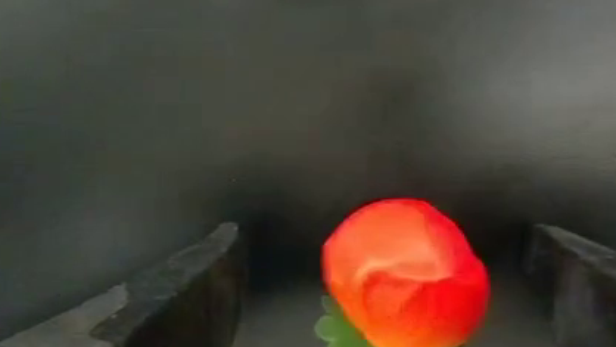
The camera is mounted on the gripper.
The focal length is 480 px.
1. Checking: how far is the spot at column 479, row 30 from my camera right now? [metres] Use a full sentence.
The depth of the spot at column 479, row 30 is 0.105 metres.
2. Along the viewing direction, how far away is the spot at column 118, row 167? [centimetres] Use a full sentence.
Relative to the camera, the spot at column 118, row 167 sits at a depth of 12.8 centimetres.
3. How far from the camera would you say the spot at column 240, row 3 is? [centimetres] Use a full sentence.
The distance from the camera to the spot at column 240, row 3 is 11.6 centimetres.
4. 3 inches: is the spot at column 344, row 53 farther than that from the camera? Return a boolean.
true
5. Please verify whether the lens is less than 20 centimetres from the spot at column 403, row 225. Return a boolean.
true
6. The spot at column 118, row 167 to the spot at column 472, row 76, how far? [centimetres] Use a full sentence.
A string stretched from the spot at column 118, row 167 to the spot at column 472, row 76 would measure 9.2 centimetres.
